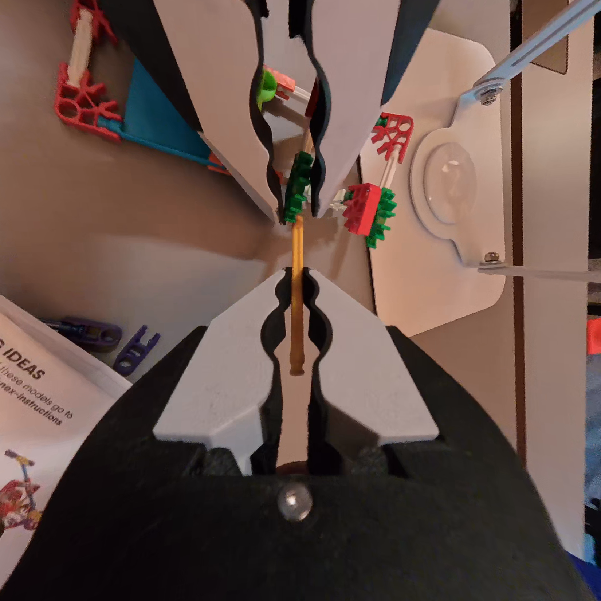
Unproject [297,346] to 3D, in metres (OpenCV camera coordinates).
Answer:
(-0.001, 0.019, 0.121)

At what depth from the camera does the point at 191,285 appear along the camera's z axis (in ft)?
0.517

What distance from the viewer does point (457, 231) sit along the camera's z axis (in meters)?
0.247

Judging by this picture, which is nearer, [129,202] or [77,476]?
[77,476]

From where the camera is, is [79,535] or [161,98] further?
[161,98]

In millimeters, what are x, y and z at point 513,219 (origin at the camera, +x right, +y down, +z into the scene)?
(214, -82, 297)

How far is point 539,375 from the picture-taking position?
348 mm

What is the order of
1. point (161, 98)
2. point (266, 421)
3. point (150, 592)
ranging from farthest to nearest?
1. point (161, 98)
2. point (266, 421)
3. point (150, 592)

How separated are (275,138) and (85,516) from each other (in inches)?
7.18

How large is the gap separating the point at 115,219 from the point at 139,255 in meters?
0.019

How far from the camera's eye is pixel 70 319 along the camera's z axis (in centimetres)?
13.1

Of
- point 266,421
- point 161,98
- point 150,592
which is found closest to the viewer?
point 150,592

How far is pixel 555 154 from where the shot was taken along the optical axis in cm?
32.6

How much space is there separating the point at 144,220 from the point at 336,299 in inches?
4.15

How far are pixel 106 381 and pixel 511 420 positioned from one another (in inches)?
15.21

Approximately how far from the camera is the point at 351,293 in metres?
0.209

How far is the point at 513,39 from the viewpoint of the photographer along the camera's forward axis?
0.283 m

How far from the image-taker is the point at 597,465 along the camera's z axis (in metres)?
2.769

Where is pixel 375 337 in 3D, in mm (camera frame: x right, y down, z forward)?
(23, 11, 91)

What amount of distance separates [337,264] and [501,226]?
189 mm

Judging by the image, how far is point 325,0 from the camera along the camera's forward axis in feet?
0.256

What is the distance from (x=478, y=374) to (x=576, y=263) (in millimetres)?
224

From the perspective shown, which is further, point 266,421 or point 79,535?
point 266,421
